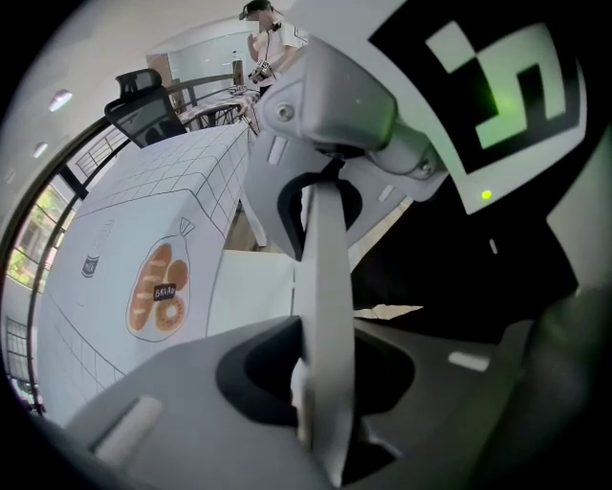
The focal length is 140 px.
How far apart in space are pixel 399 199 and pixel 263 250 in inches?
38.63

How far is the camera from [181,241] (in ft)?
0.633

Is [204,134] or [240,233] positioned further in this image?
[240,233]

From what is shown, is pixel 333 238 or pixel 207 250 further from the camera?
pixel 207 250

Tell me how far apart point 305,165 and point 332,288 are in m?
0.074

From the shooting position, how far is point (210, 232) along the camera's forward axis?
11.23 inches

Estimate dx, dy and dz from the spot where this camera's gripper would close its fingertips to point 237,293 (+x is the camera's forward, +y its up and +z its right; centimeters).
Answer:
(31.2, -10.4, -23.9)

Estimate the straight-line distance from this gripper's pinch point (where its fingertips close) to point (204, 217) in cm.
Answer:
28.8

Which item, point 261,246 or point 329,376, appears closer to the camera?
point 329,376

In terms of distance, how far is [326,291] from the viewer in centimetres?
6.1

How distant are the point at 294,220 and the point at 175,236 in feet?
0.688

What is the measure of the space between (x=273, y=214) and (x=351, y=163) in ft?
0.221

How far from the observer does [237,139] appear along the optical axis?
34.9cm

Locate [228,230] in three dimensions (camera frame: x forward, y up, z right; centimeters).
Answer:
(36.8, 4.0, -22.6)

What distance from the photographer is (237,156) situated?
371mm

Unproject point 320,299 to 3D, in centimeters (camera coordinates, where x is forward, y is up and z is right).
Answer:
(5.9, -2.3, 0.5)

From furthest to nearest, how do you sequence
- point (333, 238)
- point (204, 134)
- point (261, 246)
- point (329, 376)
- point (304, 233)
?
point (261, 246) > point (204, 134) > point (304, 233) > point (333, 238) > point (329, 376)

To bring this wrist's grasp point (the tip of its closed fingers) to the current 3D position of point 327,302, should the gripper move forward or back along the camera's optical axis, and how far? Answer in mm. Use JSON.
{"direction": "back", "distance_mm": 52}

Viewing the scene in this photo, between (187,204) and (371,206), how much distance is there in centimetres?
28.1

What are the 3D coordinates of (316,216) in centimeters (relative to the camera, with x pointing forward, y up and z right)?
(7.9, 1.5, 0.4)

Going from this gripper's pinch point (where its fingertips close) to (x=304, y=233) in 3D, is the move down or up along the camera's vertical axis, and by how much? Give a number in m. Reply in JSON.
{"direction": "up", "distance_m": 0.063}

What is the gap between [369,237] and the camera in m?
1.111

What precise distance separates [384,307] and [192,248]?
1032 mm

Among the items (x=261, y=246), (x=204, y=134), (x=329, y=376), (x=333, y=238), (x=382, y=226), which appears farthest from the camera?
(x=382, y=226)

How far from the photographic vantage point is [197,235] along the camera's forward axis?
9.33 inches

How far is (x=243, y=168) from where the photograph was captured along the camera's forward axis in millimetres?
424

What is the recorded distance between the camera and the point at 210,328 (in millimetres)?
356
